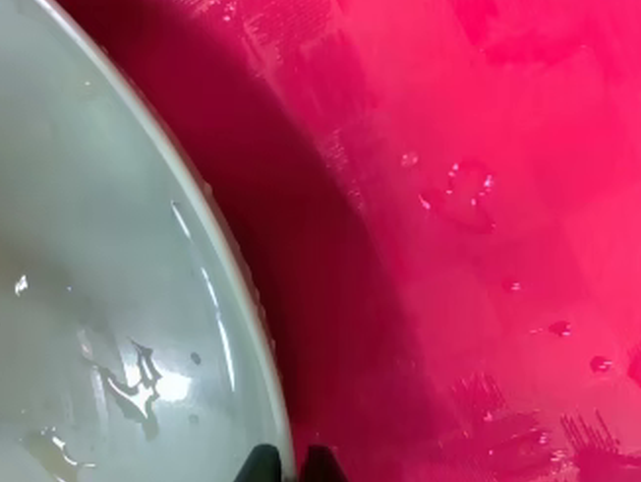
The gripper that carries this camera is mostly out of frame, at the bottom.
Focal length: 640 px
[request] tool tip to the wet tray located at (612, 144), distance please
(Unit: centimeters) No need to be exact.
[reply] 6 cm
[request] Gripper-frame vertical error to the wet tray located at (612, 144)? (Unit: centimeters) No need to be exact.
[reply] up by 5 cm
